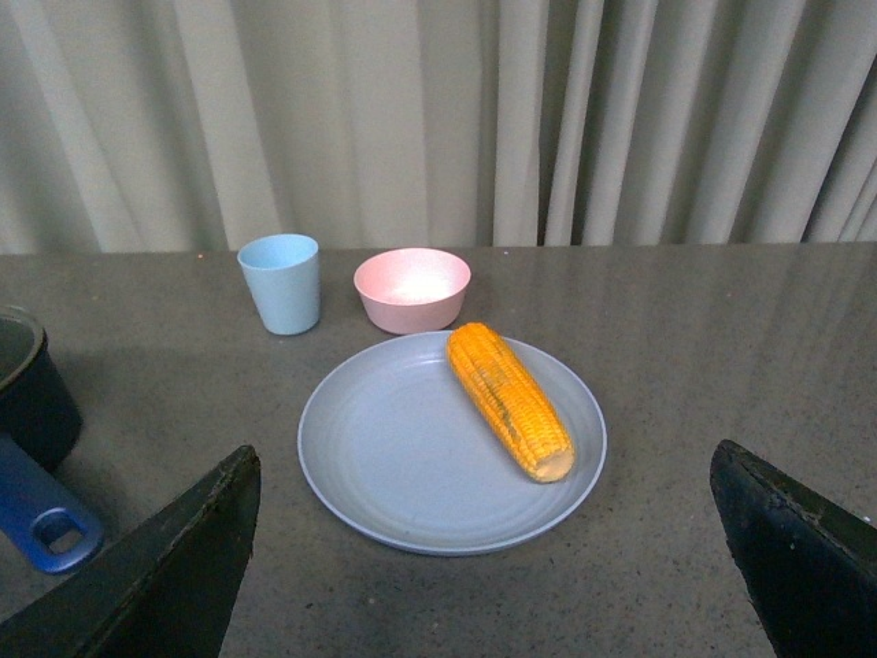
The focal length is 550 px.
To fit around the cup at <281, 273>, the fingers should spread 7cm.
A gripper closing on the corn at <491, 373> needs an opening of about 5cm.
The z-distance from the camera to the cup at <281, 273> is 50cm.
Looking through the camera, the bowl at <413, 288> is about 61cm away.
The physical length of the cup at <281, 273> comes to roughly 10cm.
